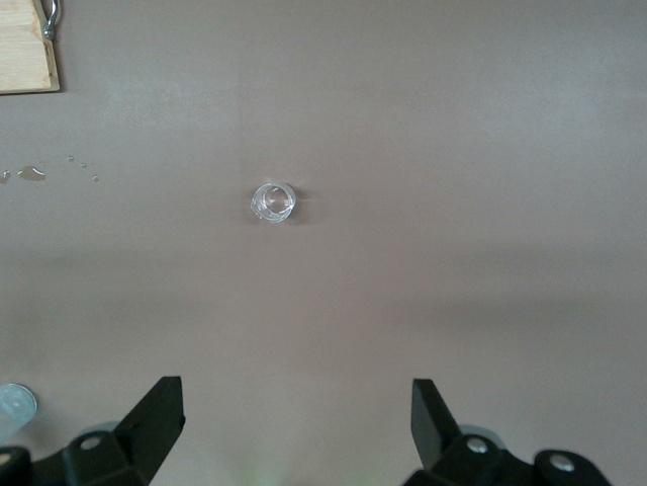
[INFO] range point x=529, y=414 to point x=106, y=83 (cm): 76.5
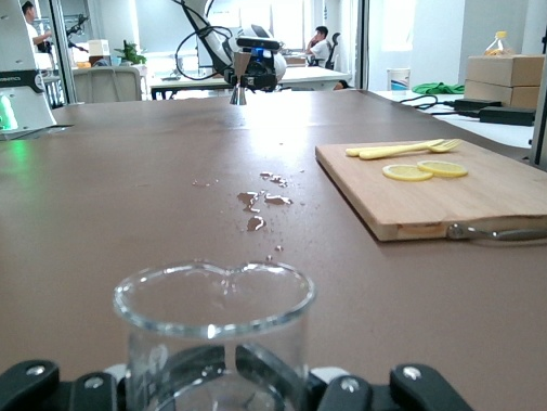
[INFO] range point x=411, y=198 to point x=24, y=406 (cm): 38.4
